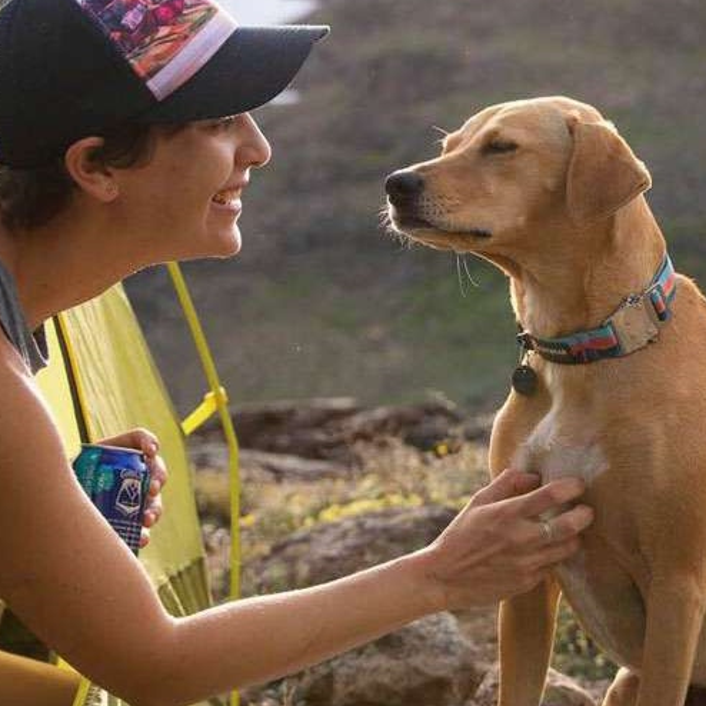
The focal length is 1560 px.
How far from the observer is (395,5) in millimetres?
36841

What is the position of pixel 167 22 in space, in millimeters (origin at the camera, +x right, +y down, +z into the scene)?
(-278, -497, 2345)

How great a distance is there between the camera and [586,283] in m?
3.15

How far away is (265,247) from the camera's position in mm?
27931

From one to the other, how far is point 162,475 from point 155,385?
70.3 inches

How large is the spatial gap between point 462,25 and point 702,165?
989 cm

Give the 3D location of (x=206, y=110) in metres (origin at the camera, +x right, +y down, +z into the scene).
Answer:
(-0.22, -0.37, 2.37)

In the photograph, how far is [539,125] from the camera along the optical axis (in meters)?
3.26

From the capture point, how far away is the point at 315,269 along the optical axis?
2707cm

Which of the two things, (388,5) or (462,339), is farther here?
(388,5)

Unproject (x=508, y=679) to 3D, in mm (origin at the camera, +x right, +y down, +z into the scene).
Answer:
(319, 672, 3229)

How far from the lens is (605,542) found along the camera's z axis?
303 centimetres

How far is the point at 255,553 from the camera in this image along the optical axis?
6.66 metres

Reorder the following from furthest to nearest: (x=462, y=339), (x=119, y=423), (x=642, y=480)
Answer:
(x=462, y=339), (x=119, y=423), (x=642, y=480)

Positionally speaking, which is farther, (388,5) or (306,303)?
(388,5)

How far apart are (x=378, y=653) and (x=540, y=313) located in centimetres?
202

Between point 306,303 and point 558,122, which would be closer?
point 558,122

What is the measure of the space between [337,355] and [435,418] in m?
12.8

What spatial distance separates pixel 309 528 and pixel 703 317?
3533 millimetres

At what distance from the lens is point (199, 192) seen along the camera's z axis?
2.45 meters

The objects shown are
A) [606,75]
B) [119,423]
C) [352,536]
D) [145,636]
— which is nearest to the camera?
[145,636]

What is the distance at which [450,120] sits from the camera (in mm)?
29939

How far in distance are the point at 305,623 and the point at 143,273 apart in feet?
81.2
